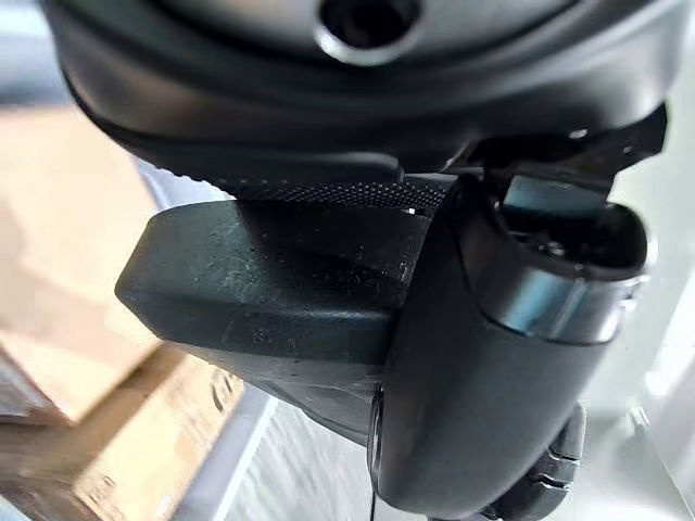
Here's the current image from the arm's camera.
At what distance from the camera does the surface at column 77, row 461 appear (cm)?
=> 32.1 cm
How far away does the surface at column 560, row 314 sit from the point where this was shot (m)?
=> 0.056 m
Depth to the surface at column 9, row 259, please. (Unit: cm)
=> 30.9 cm
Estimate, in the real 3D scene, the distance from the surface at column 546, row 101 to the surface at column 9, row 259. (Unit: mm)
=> 448 mm
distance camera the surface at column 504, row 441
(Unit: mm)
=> 75 mm
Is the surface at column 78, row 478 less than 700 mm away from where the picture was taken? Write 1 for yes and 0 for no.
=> 1
